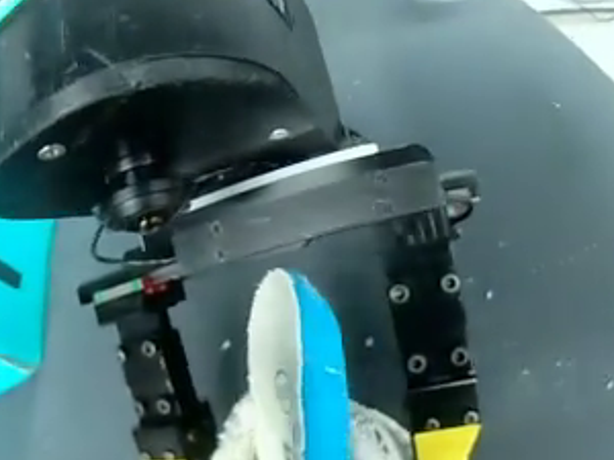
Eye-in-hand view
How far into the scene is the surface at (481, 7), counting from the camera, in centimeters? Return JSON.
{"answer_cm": 29.2}

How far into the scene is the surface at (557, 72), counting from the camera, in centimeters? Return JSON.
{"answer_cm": 23.2}

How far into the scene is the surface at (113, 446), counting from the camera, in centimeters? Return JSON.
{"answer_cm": 18.8}

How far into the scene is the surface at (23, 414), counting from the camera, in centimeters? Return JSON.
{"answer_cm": 22.2}

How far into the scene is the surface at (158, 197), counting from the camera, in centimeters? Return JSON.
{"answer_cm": 8.0}

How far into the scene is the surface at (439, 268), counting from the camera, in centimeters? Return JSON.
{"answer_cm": 11.3}

